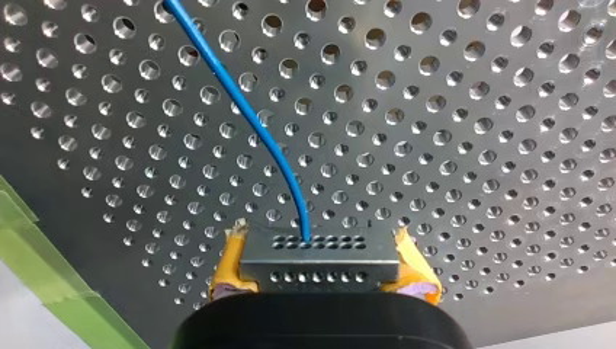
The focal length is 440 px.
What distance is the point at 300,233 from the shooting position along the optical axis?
0.12 metres

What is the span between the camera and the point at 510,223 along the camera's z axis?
0.852 feet

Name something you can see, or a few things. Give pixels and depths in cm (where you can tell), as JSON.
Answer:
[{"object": "blue cable", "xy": [254, 124]}, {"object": "connector", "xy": [320, 256], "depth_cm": 11.3}]

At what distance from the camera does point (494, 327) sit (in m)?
0.32

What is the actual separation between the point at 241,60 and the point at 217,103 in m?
0.03

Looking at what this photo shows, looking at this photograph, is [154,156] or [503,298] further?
[503,298]

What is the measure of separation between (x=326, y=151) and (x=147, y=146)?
0.09 metres

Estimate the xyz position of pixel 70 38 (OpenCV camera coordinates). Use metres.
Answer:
(-0.104, -0.064, 0.191)

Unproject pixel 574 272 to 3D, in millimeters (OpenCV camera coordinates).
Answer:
(172, 56, 286)

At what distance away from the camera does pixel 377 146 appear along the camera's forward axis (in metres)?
0.23

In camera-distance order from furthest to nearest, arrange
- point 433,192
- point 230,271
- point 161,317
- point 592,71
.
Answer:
point 161,317 > point 433,192 > point 592,71 > point 230,271

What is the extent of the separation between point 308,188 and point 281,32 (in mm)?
86

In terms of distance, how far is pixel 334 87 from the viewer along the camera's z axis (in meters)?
0.21

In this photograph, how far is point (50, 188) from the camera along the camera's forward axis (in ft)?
0.79

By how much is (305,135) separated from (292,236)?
10.6cm

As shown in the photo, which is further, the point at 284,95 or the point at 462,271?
the point at 462,271

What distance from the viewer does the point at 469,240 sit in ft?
0.88

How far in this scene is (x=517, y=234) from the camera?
26.5 centimetres
